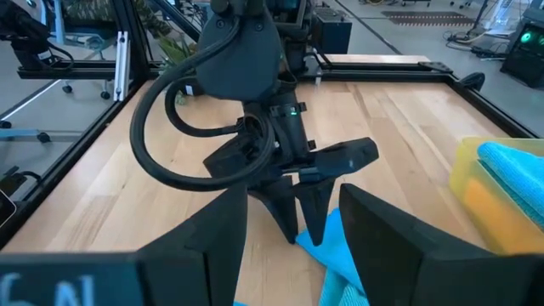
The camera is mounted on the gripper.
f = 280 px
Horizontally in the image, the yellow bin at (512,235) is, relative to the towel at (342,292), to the right.
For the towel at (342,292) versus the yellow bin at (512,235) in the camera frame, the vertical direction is down.
